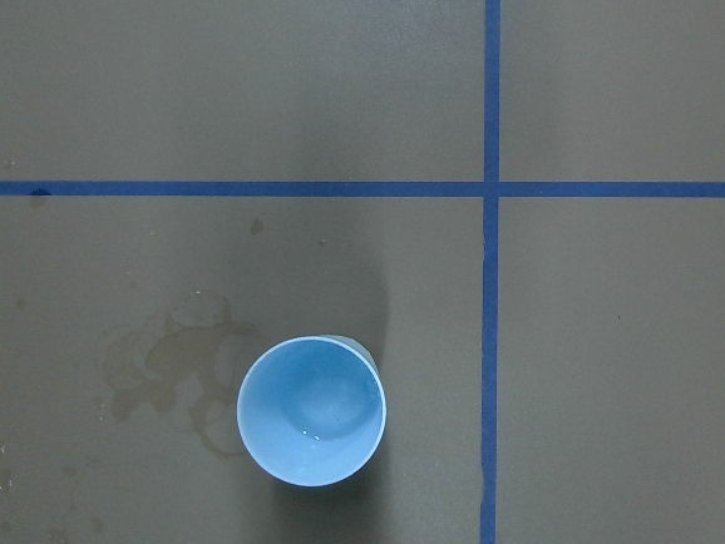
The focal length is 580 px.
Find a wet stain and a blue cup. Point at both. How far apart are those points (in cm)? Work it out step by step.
Wet stain: at (152, 365), depth ~ 38.6 cm
Blue cup: at (310, 402), depth ~ 37.2 cm
Gap in the image plane ~ 11.0 cm
Depth gap = 38.6 - 37.2 = 1.4 cm
Distance = sqrt(gap in the image plane**2 + depth gap**2) = sqrt(11.0**2 + 1.4**2) = 11.1 cm
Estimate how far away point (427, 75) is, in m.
0.386
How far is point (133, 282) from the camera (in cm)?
38.8
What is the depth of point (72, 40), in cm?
39.4
